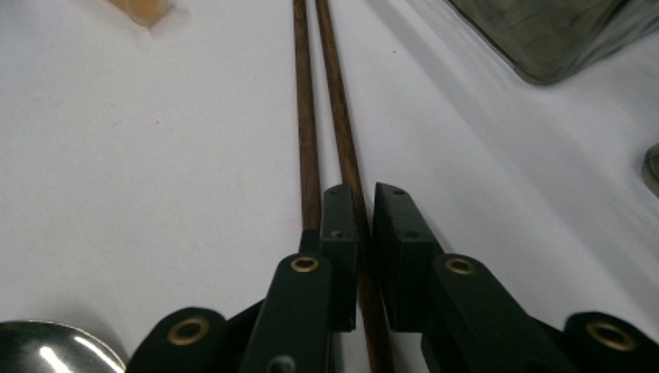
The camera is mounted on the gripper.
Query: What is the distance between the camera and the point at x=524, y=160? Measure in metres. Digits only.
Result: 0.116
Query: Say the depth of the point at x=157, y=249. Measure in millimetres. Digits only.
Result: 113
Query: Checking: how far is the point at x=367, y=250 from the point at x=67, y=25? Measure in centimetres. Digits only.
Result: 18.0
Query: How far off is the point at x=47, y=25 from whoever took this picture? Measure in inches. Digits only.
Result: 6.4
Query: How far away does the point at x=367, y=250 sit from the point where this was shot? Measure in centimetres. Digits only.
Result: 8.9
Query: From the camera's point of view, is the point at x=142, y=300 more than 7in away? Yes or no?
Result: no
